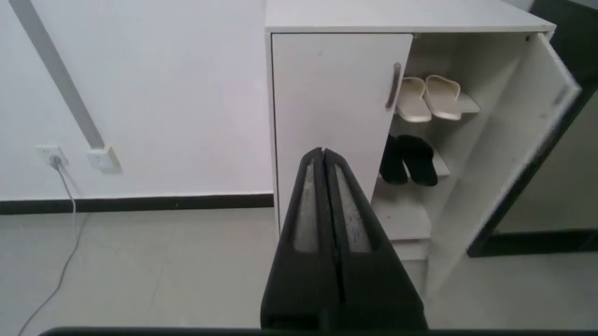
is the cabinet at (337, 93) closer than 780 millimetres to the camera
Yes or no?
Yes.

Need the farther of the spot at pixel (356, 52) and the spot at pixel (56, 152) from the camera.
Probably the spot at pixel (56, 152).

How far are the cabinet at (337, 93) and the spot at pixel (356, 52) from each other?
About 86 millimetres apart.

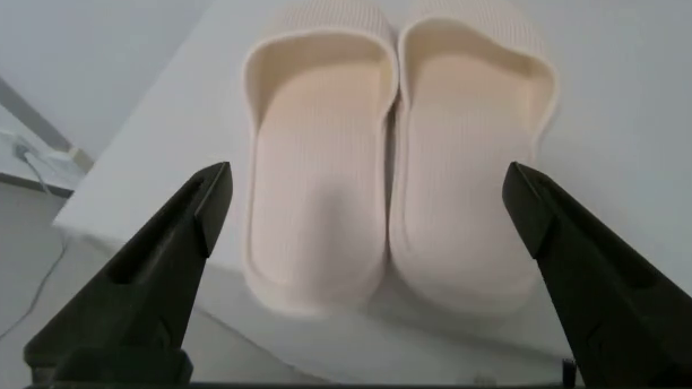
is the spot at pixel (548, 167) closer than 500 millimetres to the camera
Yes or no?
Yes.

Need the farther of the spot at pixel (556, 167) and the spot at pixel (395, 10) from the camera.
Probably the spot at pixel (395, 10).

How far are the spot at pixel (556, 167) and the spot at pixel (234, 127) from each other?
About 229 millimetres apart.

